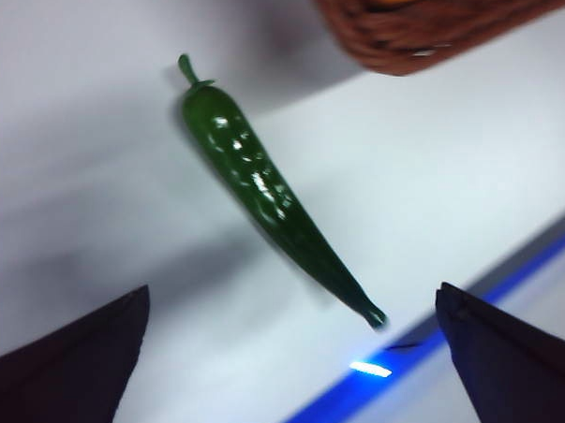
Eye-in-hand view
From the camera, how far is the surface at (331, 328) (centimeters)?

26.8

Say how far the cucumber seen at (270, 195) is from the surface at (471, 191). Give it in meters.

0.168

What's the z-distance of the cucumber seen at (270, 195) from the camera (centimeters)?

23.2

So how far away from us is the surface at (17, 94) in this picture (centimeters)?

22.6

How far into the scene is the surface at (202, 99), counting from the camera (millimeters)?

218

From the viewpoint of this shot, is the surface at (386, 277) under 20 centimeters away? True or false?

false

